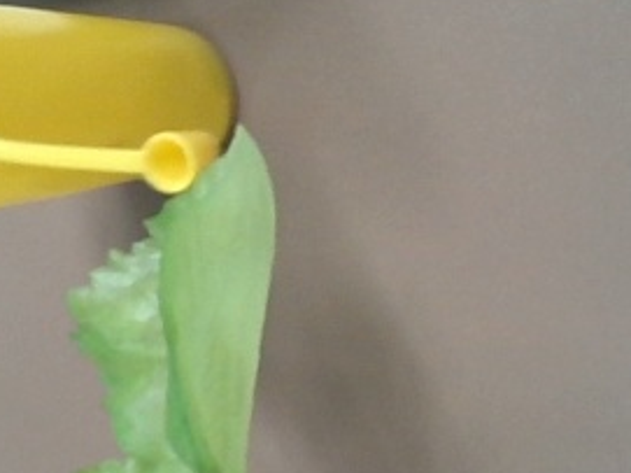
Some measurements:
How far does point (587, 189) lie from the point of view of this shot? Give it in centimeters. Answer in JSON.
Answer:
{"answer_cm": 25.6}
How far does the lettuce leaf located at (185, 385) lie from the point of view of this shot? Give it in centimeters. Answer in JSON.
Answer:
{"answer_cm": 14.8}
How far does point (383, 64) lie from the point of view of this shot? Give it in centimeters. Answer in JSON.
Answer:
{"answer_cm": 27.0}
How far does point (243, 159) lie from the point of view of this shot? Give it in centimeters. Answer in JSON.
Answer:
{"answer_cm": 17.7}
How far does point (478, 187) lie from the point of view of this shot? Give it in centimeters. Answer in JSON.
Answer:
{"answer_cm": 26.6}
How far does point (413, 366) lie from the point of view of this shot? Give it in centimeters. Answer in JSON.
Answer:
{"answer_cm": 28.0}
